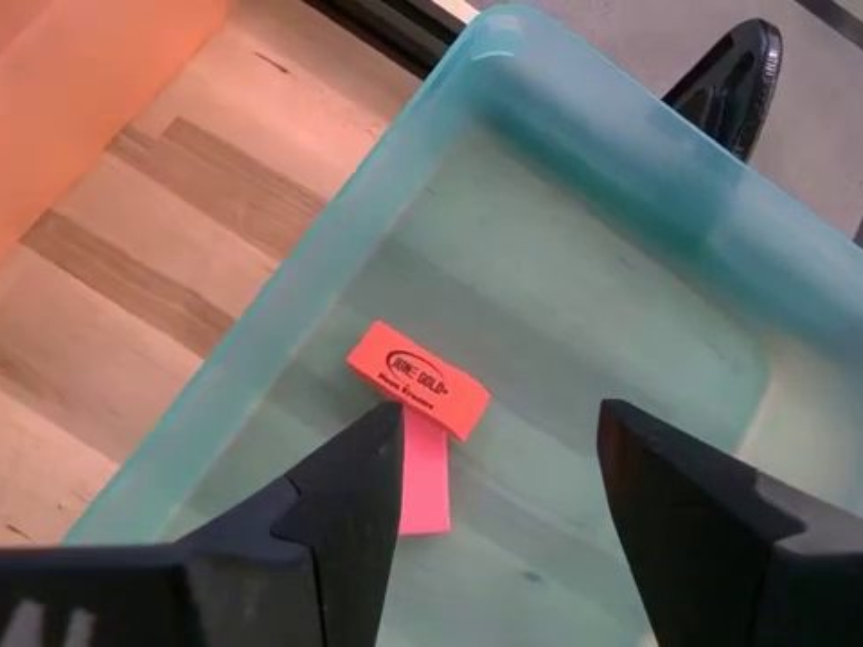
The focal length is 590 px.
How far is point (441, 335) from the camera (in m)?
0.224
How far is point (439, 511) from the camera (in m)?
0.204
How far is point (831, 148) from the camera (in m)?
1.350
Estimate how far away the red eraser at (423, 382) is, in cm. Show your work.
Physical span ~ 5.0 cm
Edges: (360, 343), (479, 417)
Span in the image = sqrt((479 - 360)**2 + (417 - 343)**2) = 140 px
Distance = focal length * physical span / span in the image = 590 * 5.0 / 140 = 21.1 cm
